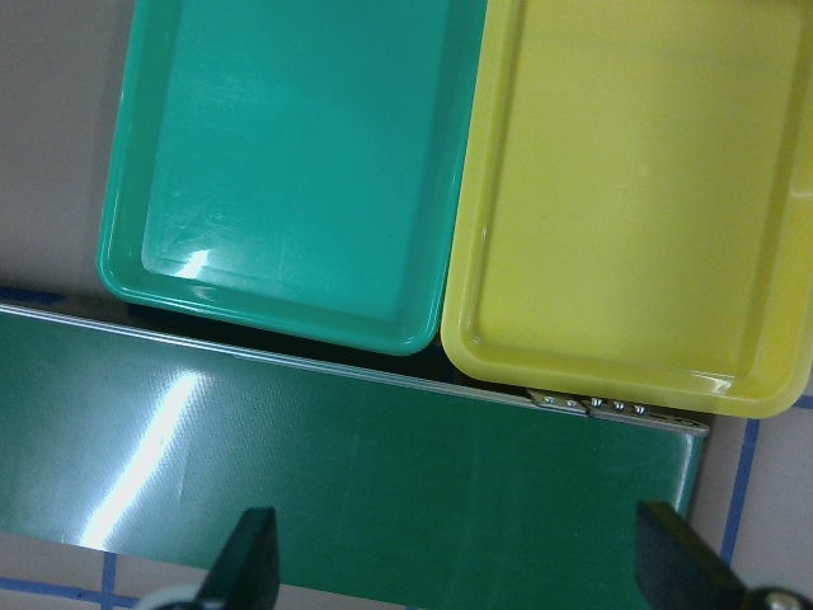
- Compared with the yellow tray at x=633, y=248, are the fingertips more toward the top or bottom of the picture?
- Bottom.
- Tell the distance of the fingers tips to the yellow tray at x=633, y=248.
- 33.3 cm.
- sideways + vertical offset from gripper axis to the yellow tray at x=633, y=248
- Right by 15.3 cm and up by 6.8 cm.
